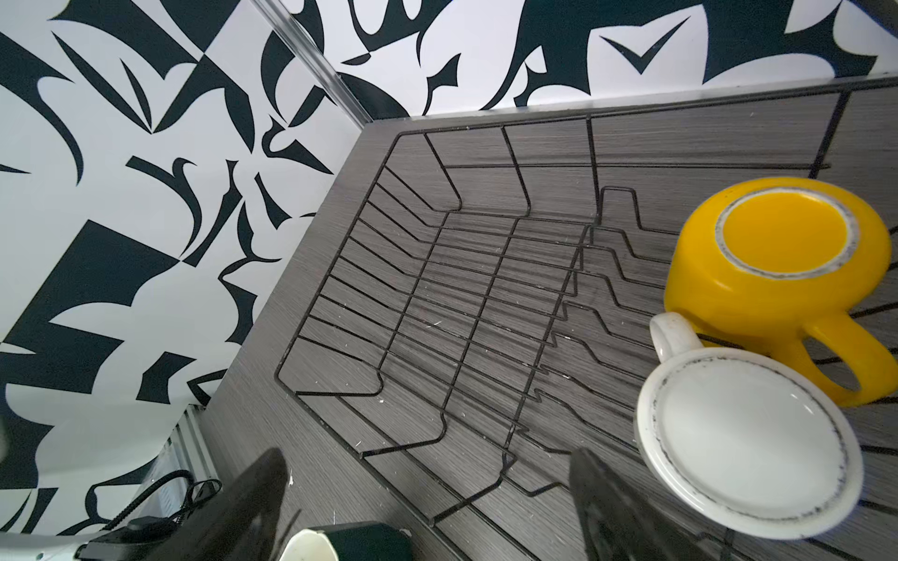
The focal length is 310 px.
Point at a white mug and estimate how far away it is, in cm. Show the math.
Location: (746, 441)
Edges: (704, 514), (777, 362)
Size in the image = √((777 - 704)² + (514 - 362)²) = 169 px
True size ≈ 8.0 cm
Distance from the camera = focal length · true size / size in the image = 310 · 8.0 / 169 = 14.7 cm
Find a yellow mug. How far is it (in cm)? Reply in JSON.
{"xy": [784, 246], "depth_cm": 16.1}
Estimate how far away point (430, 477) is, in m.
0.340
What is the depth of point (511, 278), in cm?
37.8
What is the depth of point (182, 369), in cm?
66.1
